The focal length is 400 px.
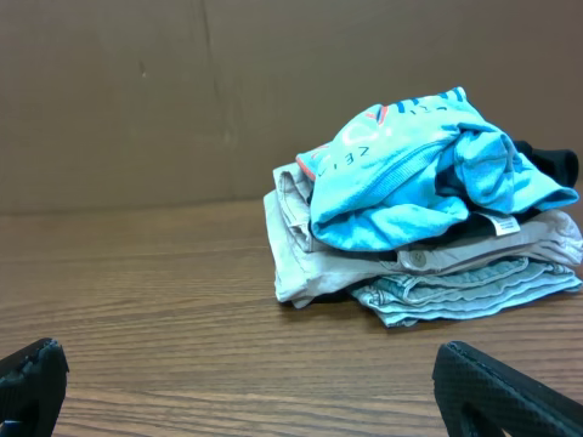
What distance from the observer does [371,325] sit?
14.50 inches

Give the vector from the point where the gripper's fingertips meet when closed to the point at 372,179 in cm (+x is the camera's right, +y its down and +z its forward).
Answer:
(7.5, -6.7, 23.6)

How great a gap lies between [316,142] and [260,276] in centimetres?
24.1

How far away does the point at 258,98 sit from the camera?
0.560 metres

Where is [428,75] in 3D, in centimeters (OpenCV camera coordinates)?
(18.1, -19.2, 54.8)

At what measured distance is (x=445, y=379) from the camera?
9.5cm

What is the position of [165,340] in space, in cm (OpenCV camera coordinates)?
(-12.0, 11.7, 36.6)

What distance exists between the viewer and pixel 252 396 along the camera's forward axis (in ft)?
1.002

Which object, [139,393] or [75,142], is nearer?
[139,393]

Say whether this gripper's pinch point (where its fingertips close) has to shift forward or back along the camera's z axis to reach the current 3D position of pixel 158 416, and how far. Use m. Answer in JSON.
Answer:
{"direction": "forward", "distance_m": 0.197}

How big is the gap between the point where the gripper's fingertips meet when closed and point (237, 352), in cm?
26.9

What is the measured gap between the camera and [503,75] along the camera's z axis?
1.803 ft

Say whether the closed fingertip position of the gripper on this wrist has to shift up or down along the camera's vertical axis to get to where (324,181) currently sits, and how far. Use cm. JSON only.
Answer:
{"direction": "up", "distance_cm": 6.9}

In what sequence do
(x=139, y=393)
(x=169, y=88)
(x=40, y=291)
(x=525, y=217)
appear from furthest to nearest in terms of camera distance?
1. (x=169, y=88)
2. (x=40, y=291)
3. (x=525, y=217)
4. (x=139, y=393)

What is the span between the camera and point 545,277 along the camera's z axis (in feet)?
1.241

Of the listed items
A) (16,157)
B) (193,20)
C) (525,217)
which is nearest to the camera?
(525,217)

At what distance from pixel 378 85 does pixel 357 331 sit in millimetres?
347

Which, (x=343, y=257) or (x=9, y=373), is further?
(x=343, y=257)

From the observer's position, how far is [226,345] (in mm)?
355

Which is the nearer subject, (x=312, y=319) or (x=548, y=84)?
(x=312, y=319)

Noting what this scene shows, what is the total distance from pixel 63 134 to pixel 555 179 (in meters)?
0.638

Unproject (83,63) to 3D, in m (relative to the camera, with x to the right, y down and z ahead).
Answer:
(-0.295, -0.220, 0.526)

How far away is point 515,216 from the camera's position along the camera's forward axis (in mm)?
354

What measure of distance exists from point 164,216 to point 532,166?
48.7 cm

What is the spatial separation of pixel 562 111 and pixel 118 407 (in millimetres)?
649

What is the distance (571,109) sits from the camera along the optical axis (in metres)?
0.575

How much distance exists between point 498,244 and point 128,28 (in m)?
0.502
